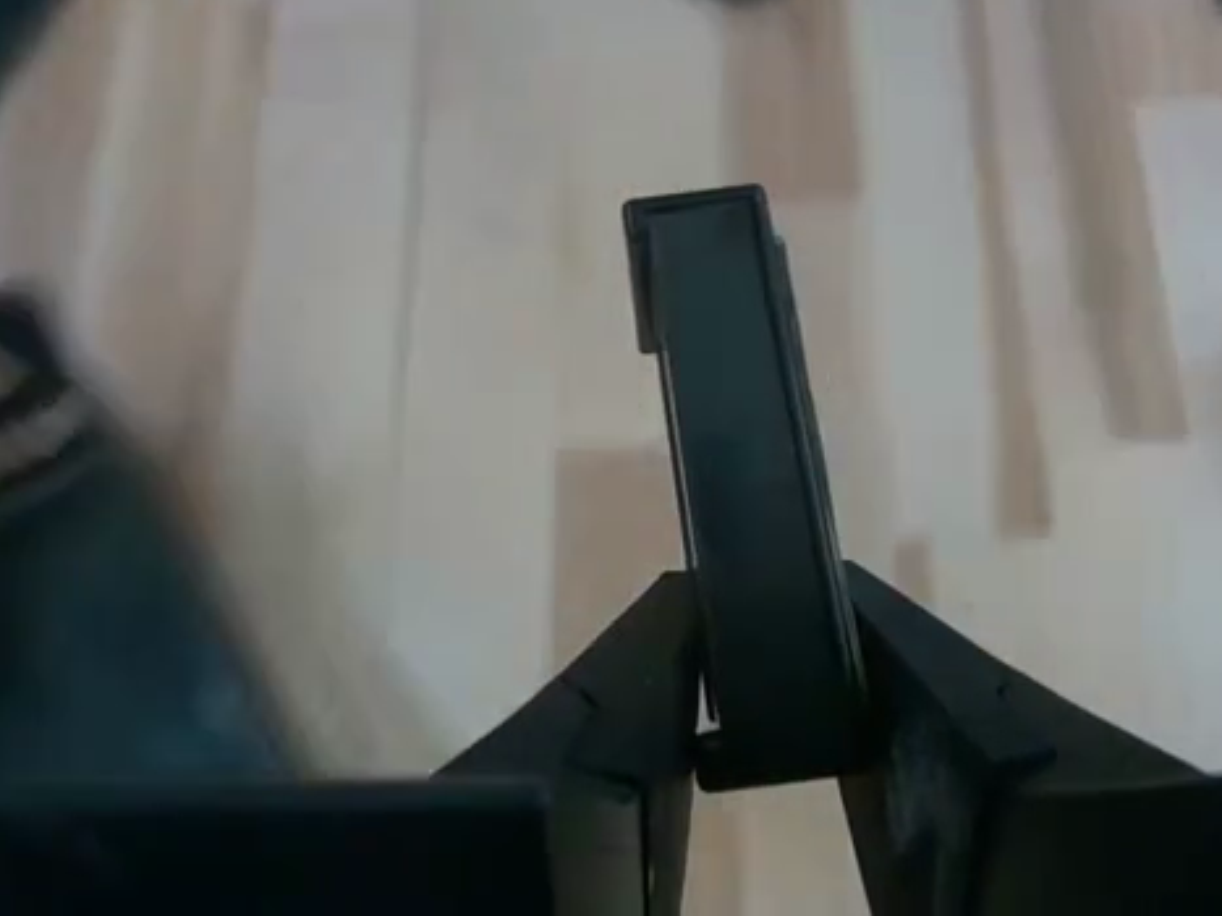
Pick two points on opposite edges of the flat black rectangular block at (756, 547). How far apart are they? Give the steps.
Real size ≈ 6.2 cm
Edges: (706, 192), (789, 780)
Size in pixels = √((789 - 706)² + (780 - 192)²) = 594 px
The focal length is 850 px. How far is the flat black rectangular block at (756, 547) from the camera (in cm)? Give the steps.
Distance = focal length · real size / size in pixels = 850 · 6.2 / 594 = 8.9 cm
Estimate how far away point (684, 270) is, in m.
0.091
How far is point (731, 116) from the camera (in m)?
0.255
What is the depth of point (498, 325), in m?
0.235
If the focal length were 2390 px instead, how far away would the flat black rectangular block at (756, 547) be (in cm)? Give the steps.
Distance = focal length · real size / size in pixels = 2390 · 6.2 / 594 = 24.9 cm
